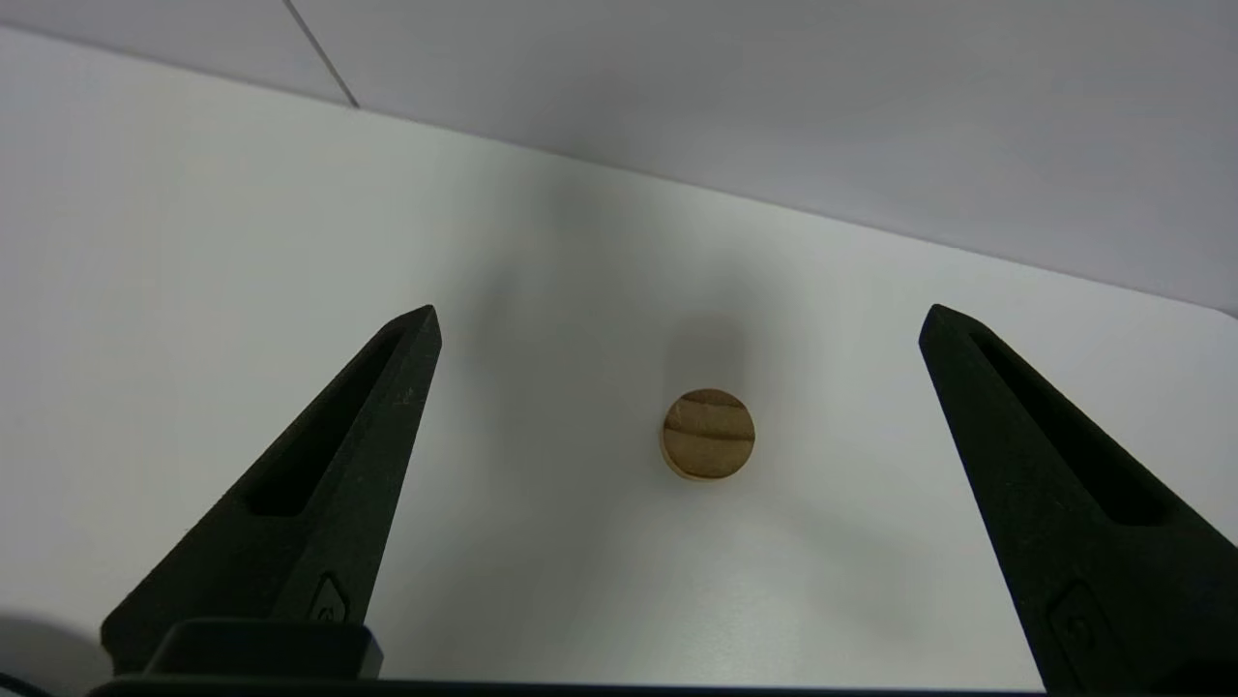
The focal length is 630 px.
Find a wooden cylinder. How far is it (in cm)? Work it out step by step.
Position in the image: (707, 435)
Edge pixels: (661, 434), (755, 434)
Size in the image = 755 - 661 = 94 px
Physical size ≈ 3.5 cm
Distance from the camera = focal length * physical size / size in the image = 630 * 3.5 / 94 = 23.5 cm
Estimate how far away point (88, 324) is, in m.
0.25
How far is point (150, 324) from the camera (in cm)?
25.4
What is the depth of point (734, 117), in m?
0.23
